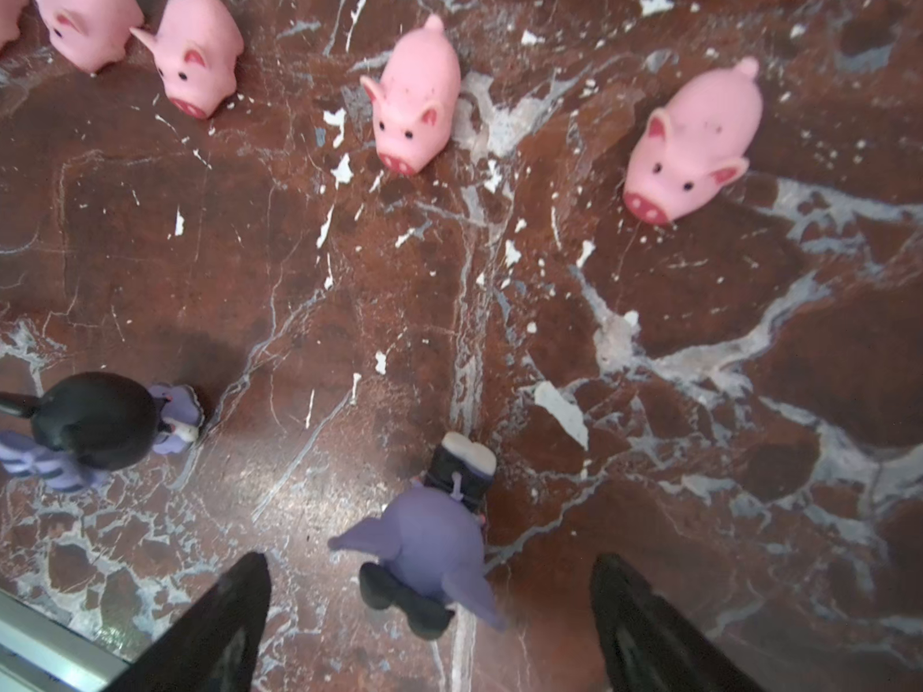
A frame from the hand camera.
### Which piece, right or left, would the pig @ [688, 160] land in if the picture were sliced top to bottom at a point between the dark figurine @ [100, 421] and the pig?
Right.

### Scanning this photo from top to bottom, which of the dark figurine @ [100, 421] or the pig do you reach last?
The dark figurine.

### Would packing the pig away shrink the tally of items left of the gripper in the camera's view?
No.

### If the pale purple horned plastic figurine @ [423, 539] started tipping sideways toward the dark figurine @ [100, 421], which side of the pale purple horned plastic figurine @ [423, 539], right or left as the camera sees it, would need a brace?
Left.

